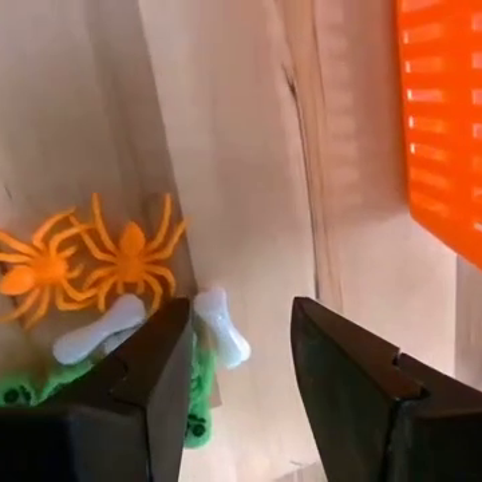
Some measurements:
[INFO] the orange spider located at (x=42, y=276) left/right of gripper: Left.
[INFO] the white bone located at (x=125, y=315) left-right relation to gripper: Left.
[INFO] wrist-cam vertical offset from the gripper axis to the orange spider located at (x=42, y=276): Up 0.5 inches.
